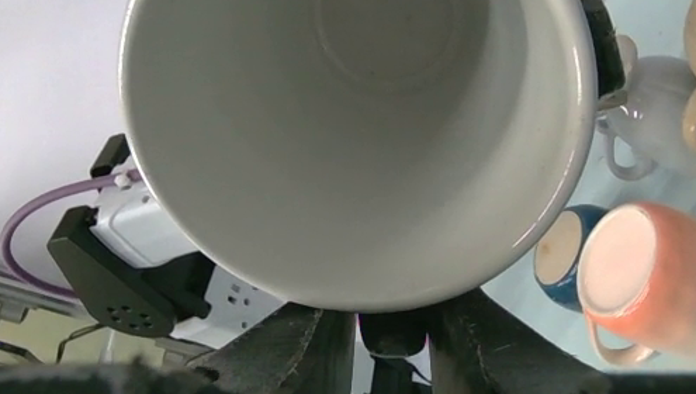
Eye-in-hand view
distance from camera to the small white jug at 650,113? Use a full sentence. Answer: The photo places the small white jug at 650,113 at a depth of 0.414 metres.
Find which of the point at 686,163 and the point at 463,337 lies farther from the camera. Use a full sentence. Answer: Ranking the point at 686,163 and the point at 463,337 by depth, the farther comes out as the point at 686,163.
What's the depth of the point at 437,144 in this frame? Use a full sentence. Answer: In camera coordinates, the point at 437,144 has a depth of 0.117 metres.
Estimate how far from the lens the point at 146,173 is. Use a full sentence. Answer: The scene depth at the point at 146,173 is 0.091 metres.
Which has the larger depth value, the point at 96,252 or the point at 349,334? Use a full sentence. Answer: Comparing how far the point at 96,252 and the point at 349,334 are from the camera, the farther is the point at 96,252.
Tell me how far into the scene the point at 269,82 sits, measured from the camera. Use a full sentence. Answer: The estimated depth of the point at 269,82 from the camera is 0.114 metres.
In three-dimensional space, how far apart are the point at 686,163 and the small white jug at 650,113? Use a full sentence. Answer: Going straight from the point at 686,163 to the small white jug at 650,113 covers 0.055 metres.
